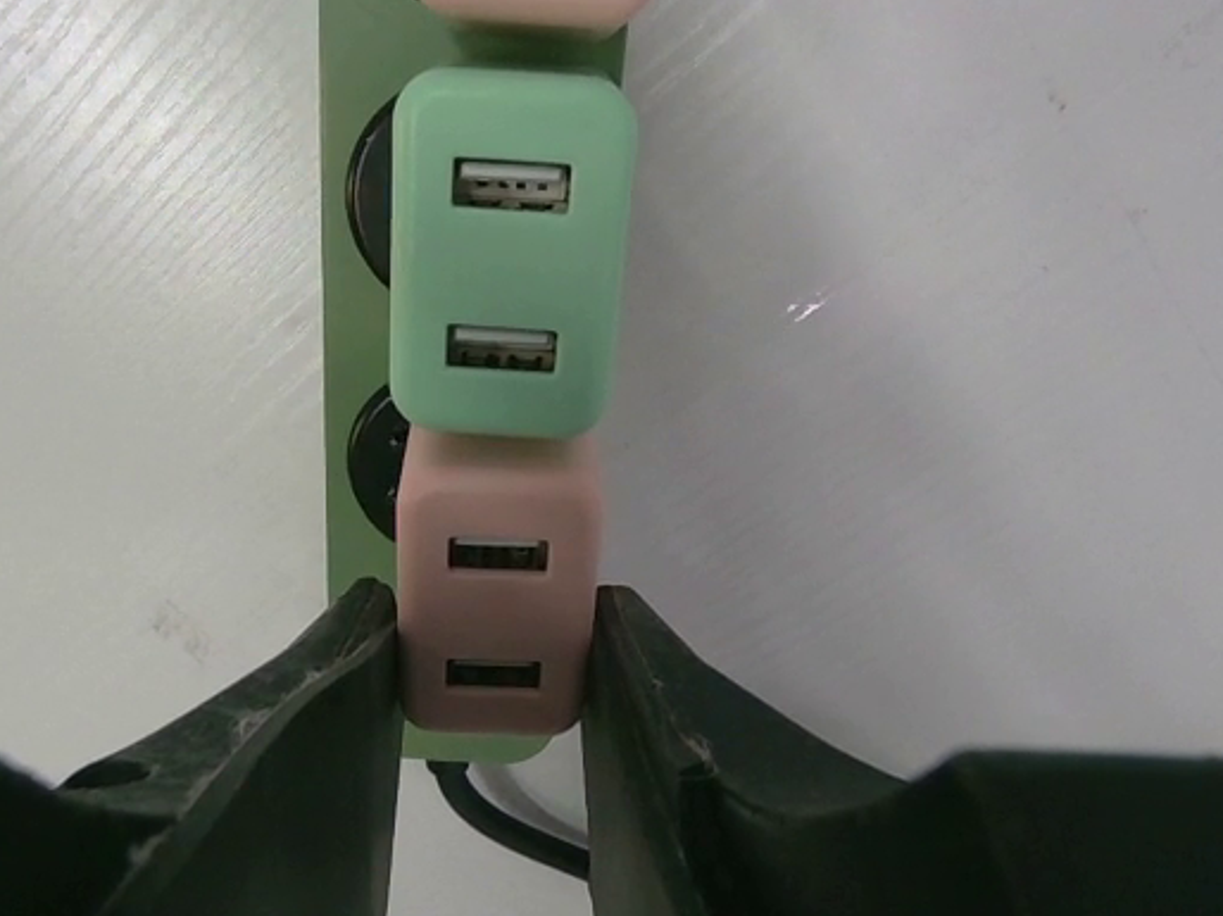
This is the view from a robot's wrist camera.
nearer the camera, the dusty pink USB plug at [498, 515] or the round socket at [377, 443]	The dusty pink USB plug
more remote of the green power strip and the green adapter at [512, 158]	The green power strip
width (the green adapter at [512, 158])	24 mm
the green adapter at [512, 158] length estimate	38 mm
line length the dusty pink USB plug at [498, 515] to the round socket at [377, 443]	53 mm
